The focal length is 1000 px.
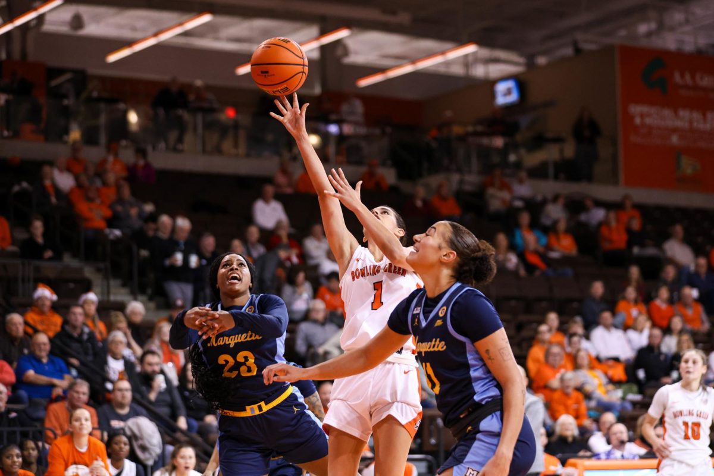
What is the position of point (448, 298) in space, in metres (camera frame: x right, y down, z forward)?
(0.39, 0.26, 4.20)

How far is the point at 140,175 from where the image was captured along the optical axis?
17.4m

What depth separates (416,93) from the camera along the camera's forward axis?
29.5 metres

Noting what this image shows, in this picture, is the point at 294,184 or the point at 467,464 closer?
the point at 467,464

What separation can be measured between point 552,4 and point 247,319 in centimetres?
2093

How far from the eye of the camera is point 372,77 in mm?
26203

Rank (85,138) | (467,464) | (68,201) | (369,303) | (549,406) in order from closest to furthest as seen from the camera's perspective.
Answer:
1. (467,464)
2. (369,303)
3. (549,406)
4. (68,201)
5. (85,138)

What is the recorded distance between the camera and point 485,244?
441cm

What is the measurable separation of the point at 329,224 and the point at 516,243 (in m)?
12.7

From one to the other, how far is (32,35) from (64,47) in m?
2.45

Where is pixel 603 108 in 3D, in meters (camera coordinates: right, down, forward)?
(5.80, -3.05, 23.58)

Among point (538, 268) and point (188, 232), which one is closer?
point (188, 232)

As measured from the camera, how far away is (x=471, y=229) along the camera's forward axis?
1755 cm

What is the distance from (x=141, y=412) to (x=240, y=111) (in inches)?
440

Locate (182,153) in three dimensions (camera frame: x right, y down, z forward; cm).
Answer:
(-336, -164, 1934)

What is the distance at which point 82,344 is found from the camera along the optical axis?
11.3 m

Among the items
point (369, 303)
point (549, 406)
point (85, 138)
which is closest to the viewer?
point (369, 303)

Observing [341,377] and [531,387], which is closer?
[341,377]

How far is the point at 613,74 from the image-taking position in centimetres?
2333

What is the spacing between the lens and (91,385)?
1080 cm

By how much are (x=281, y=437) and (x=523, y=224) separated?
13.2 metres

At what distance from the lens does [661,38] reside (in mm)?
26344

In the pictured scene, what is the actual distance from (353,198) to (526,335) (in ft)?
34.1
